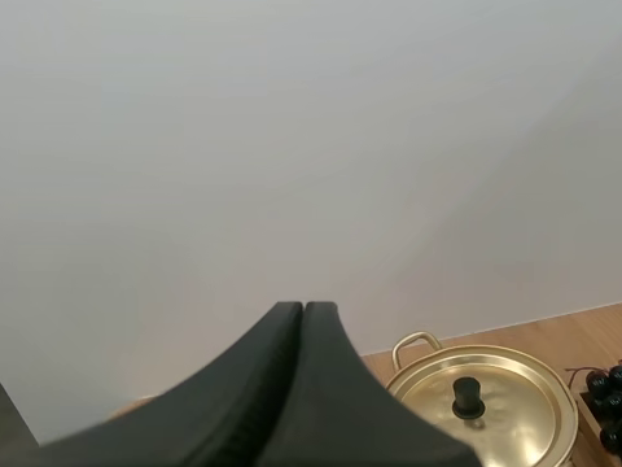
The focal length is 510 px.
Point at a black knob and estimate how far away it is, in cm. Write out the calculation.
Position in the image: (469, 406)
Edges: (468, 376), (468, 418)
Apparent size = 418 - 376 = 42 px
Real size ≈ 3.3 cm
Depth = focal length × real size / apparent size = 510 × 3.3 / 42 = 40.1 cm
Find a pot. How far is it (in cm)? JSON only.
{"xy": [493, 396], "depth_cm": 43.9}
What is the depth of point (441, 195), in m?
0.57
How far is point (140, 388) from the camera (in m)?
0.65
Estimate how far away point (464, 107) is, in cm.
53.8
